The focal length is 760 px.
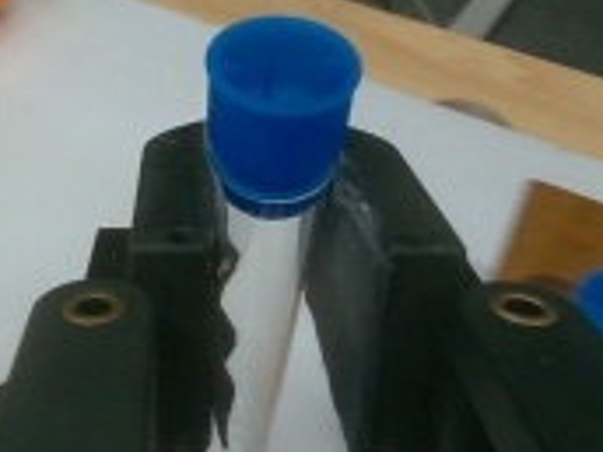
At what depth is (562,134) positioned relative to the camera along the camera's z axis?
0.42m

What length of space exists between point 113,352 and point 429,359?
1.28 inches

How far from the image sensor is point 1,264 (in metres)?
0.30

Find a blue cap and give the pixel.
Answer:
(282, 110)

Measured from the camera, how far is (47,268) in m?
0.30

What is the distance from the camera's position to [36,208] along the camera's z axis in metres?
0.32

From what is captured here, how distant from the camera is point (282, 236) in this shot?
8.3 cm

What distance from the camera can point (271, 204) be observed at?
7.8 centimetres

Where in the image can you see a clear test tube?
(264, 324)

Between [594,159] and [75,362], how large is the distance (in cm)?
38.3

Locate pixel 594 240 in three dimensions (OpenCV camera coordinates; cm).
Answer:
(7.8, 0.3, 22.1)

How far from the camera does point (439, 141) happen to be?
0.37 meters

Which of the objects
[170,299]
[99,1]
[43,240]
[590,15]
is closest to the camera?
[170,299]

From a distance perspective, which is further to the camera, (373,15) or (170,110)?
(373,15)

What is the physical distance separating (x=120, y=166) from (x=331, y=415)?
14.8cm

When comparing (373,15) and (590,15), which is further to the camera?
(590,15)

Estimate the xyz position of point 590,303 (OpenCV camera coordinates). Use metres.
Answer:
(0.053, 0.014, 0.155)

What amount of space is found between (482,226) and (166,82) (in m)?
0.17

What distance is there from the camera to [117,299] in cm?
6.9
